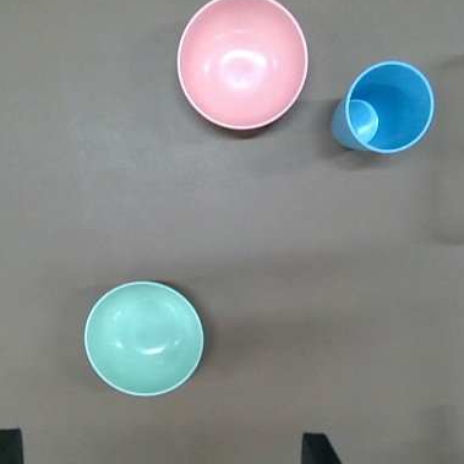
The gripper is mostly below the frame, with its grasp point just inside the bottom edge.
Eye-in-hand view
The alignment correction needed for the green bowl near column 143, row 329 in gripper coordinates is 5 centimeters left and 6 centimeters down.
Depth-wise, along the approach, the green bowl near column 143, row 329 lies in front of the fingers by 42 centimeters.
